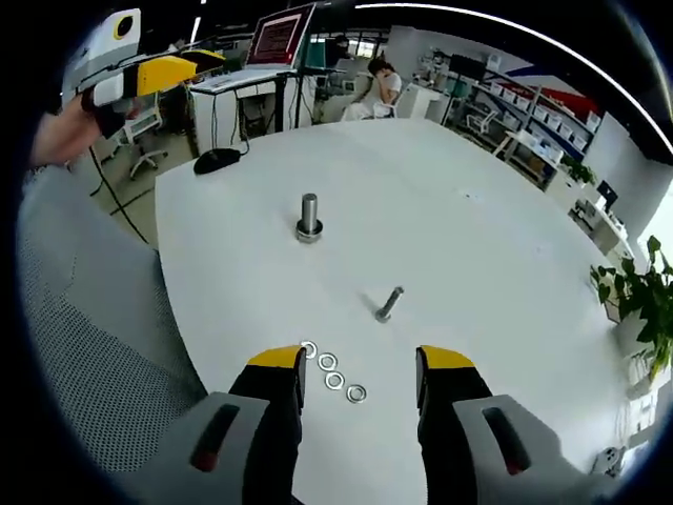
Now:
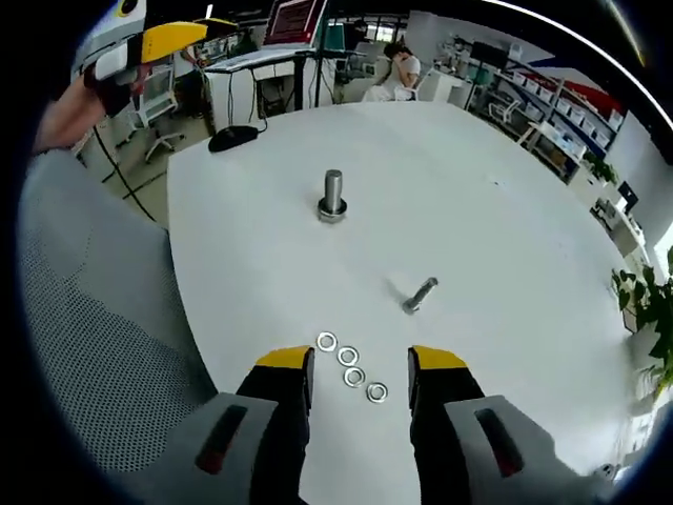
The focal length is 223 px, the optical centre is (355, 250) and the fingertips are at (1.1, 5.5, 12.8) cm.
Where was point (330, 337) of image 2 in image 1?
[310, 345]
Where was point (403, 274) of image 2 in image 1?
[376, 286]
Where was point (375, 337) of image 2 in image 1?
[353, 344]
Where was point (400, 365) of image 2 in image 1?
[377, 369]
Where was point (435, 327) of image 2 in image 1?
[410, 333]
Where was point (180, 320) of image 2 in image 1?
[172, 338]
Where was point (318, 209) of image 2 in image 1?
[296, 230]
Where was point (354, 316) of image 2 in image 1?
[332, 326]
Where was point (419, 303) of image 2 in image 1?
[389, 311]
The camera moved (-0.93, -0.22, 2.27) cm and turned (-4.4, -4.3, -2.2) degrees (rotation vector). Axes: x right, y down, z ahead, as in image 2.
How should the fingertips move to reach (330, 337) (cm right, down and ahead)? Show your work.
Match in image 1: (310, 345)
Lens distortion: too large to triangulate
Depth by eye ≈ 19.6 cm
Right of the camera ≈ -2.3 cm
Down from the camera ≈ 8.1 cm
Offset = (right, down, depth) − fingertips = (-2.3, 8.1, 19.6) − (1.1, 5.5, 12.8) = (-3.4, 2.6, 6.8) cm
Is that point where the fingertips would close? no
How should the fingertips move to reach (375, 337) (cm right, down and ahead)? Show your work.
Match in image 1: (353, 344)
Lens distortion: too large to triangulate
Depth by eye ≈ 20.2 cm
Right of the camera ≈ 2.0 cm
Down from the camera ≈ 8.4 cm
Offset = (right, down, depth) − fingertips = (2.0, 8.4, 20.2) − (1.1, 5.5, 12.8) = (0.9, 2.9, 7.4) cm
Is that point where the fingertips would close? no
